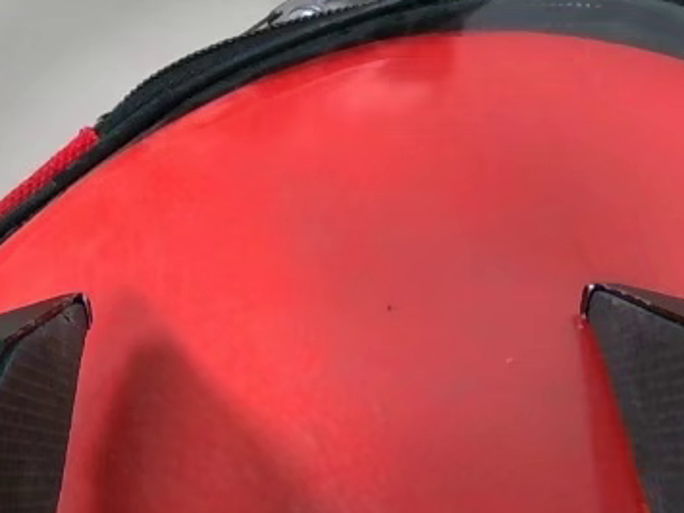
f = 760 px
Say the depth of the spot at (x=278, y=35). Answer: 0.132 meters
what is distance between the spot at (x=27, y=494) and the spot at (x=496, y=230) Answer: 0.075 meters
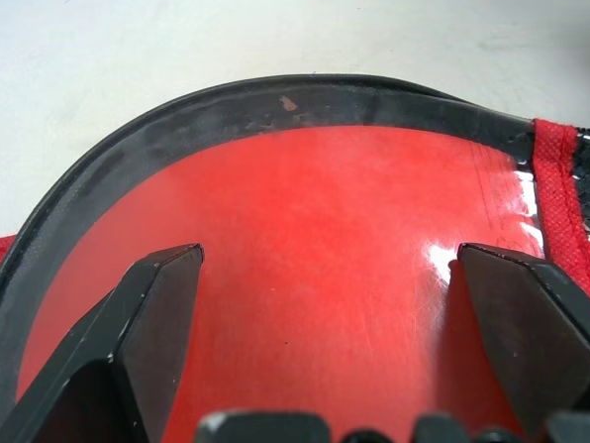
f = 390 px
Say the depth of the spot at (x=370, y=369). Answer: 0.093 meters
what is distance between the spot at (x=370, y=369) and the spot at (x=450, y=279) Answer: 0.033 meters
